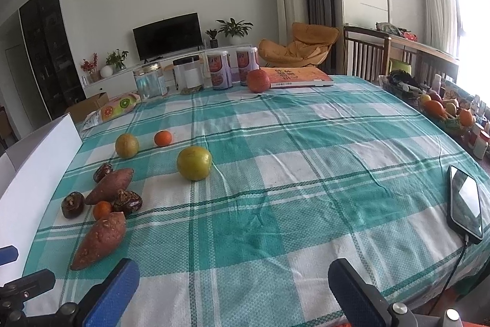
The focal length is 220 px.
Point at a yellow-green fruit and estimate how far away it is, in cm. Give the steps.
Pixel: (193, 161)
Endpoints: (189, 180), (198, 146)
Span in pixels = √((198 - 189)² + (180 - 146)²) = 35 px
True span ≈ 4.8 cm
Depth = focal length · true span / span in pixels = 220 · 4.8 / 35 = 30.2 cm
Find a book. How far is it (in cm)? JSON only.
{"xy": [304, 75], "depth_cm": 59.4}
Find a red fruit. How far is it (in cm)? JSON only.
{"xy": [258, 80], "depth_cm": 53.9}
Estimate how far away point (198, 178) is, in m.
0.311
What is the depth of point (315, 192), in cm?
27.6
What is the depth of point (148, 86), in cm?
59.2
